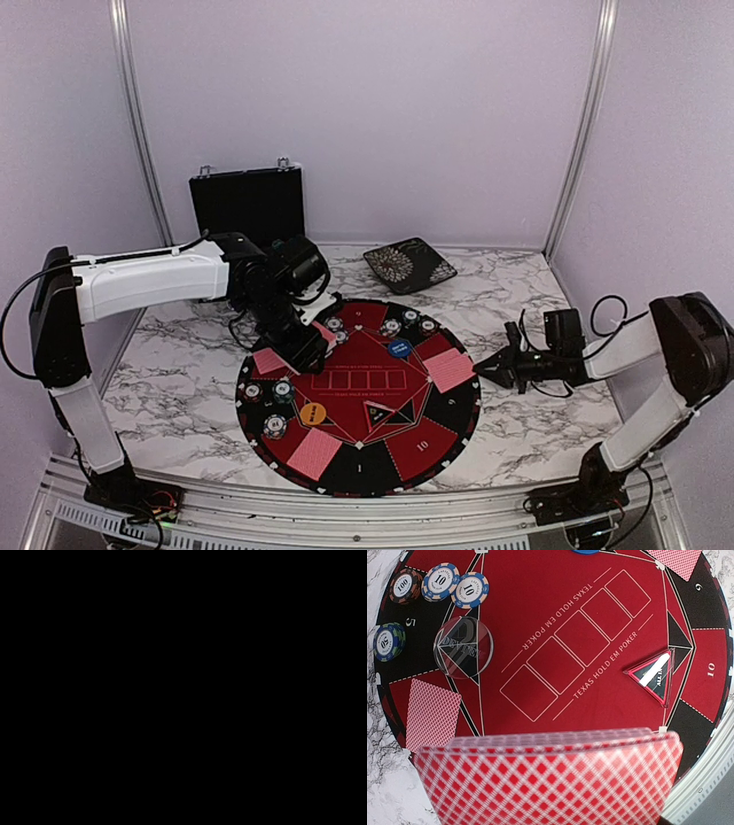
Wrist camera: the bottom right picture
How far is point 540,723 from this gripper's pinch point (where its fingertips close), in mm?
100

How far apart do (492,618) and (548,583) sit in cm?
6.4

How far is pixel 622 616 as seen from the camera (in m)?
0.181

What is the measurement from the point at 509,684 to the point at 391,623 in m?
0.149

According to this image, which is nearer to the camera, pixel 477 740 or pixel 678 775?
pixel 477 740

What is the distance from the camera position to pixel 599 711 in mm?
194

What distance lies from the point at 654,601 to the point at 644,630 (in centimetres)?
4.0

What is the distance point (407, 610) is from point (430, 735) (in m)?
0.141

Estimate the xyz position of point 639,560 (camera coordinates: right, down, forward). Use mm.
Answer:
(98, -150, 173)

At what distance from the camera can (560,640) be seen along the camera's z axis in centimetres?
17.9

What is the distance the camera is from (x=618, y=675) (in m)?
0.190

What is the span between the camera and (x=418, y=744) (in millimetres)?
180

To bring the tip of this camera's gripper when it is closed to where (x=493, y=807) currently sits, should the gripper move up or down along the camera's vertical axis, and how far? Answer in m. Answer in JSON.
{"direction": "up", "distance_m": 0.026}

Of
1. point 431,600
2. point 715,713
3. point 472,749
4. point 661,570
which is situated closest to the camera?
point 472,749

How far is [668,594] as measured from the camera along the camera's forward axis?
181 mm

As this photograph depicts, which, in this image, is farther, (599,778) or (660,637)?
(660,637)

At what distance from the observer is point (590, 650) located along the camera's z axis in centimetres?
18.3

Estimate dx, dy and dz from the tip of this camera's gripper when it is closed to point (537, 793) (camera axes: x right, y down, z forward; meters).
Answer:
(-0.004, -0.032, -0.056)

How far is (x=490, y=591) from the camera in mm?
165

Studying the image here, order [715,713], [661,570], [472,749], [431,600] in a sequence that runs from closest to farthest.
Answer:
[472,749]
[431,600]
[661,570]
[715,713]

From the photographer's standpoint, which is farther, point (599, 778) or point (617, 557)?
point (617, 557)

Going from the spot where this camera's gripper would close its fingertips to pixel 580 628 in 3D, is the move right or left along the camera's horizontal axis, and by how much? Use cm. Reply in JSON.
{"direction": "right", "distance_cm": 2.5}

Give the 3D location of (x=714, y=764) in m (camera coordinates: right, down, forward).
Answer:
(0.273, 0.125, 0.235)

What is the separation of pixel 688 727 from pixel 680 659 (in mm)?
92

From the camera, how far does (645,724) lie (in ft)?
0.662

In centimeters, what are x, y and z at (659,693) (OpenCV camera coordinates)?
(11.8, 0.2, 19.5)
